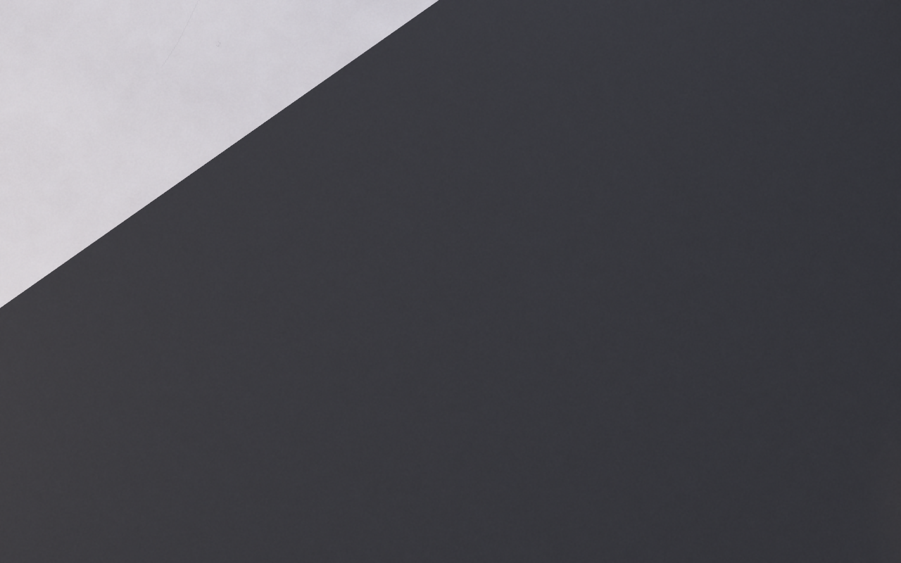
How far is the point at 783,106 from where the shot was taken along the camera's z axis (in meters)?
0.276

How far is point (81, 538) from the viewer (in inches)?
10.26

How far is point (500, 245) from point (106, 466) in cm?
7.4

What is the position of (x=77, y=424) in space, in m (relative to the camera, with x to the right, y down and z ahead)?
(-0.061, 0.023, 0.265)

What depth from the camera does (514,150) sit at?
27.4 centimetres

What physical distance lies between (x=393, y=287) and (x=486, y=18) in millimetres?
50

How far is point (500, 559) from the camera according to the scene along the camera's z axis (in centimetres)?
26.0

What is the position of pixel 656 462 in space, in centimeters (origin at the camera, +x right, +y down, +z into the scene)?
(3.4, 3.0, 26.3)

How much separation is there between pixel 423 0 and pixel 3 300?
0.179m

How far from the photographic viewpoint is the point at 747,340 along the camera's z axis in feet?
0.878

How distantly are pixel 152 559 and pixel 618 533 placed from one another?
0.246ft

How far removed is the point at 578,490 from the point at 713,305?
3.8 centimetres

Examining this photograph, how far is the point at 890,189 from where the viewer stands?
0.273 meters

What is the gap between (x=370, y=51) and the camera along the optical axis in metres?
0.278

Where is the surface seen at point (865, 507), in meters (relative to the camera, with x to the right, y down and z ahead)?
(0.067, 0.037, 0.262)

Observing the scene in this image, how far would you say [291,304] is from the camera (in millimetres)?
269

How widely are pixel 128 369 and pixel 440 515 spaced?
0.186 feet

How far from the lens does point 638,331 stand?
0.268 meters
